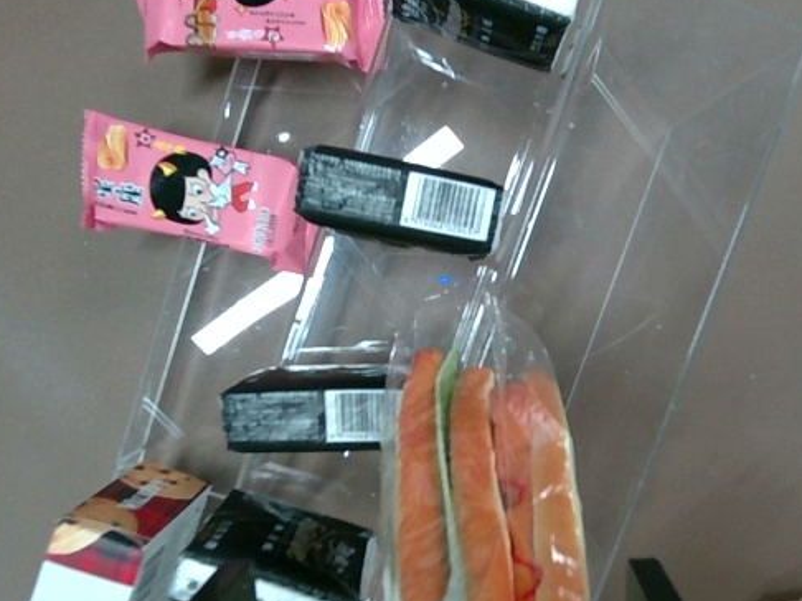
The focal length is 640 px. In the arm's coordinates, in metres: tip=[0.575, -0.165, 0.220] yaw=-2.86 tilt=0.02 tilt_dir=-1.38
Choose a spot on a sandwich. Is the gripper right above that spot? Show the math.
Sandwich: at (490, 496)
Going straight down, the gripper lands at: (447, 566)
Gap right in the picture ≈ 0.011 m
Gap up in the picture ≈ 0.014 m
Picture right, in the arm's axes = (cos(yaw), sin(yaw)) = (cos(-2.86), sin(-2.86)) = (-0.961, -0.278)
Picture up, in the arm's axes = (-sin(yaw), cos(yaw)) = (0.278, -0.961)
Move = gap right · picture right + gap up · picture up = 0.011 · (-0.961, -0.278) + 0.014 · (0.278, -0.961) = (-0.007, -0.017) m
Goal = tip + move = (0.575, -0.165) + (-0.007, -0.017) = (0.568, -0.182) m
Length of the move = √((-0.007)² + (-0.017)²) = 0.018 m
Lined up (within 0.02 m)? 0.018 < 0.02, so yes
